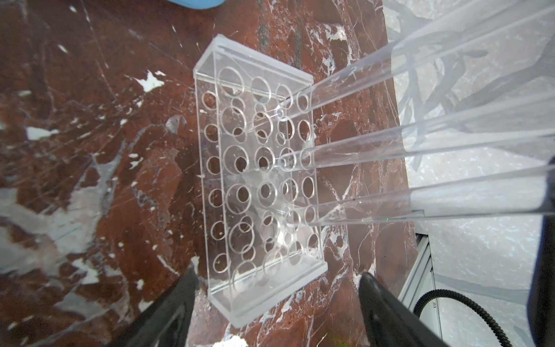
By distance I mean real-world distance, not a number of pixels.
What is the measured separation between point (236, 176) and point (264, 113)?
51mm

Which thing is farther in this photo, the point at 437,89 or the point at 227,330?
the point at 437,89

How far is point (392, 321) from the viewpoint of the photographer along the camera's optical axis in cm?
6.7

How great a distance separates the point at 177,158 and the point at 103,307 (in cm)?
7.3

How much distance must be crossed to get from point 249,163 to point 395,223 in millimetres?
304

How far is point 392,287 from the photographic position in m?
0.305

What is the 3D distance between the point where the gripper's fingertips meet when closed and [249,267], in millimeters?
49

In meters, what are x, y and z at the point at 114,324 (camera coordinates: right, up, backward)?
(-0.076, -0.067, -0.091)

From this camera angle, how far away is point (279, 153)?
15.9 centimetres

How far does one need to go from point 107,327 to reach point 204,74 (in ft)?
0.436

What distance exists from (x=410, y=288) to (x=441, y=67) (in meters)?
0.394

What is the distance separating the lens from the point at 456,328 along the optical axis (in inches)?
17.98

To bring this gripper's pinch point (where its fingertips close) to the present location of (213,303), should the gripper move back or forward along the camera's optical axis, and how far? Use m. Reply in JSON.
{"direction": "forward", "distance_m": 0.026}

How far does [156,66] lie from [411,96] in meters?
0.477

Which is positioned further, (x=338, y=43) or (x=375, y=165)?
(x=375, y=165)

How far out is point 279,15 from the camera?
0.576 feet

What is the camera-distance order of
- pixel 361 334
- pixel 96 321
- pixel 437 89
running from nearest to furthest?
pixel 96 321, pixel 361 334, pixel 437 89

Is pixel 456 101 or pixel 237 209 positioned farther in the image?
pixel 456 101

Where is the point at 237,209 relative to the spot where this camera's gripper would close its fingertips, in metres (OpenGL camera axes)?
(-0.026, 0.027, -0.040)

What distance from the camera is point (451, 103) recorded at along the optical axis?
1.225ft

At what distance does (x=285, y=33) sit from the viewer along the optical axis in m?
0.179

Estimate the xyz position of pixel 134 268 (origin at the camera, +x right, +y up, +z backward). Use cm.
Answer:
(-7.1, -4.5, -9.7)

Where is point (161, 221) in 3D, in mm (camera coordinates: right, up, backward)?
(-63, -25, -106)

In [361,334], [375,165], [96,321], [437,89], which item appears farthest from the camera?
[437,89]

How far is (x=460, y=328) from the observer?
1.484 feet

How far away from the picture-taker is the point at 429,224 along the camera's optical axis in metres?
0.444

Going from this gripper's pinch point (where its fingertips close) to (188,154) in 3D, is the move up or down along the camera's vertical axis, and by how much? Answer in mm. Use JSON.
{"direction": "up", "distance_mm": 61}
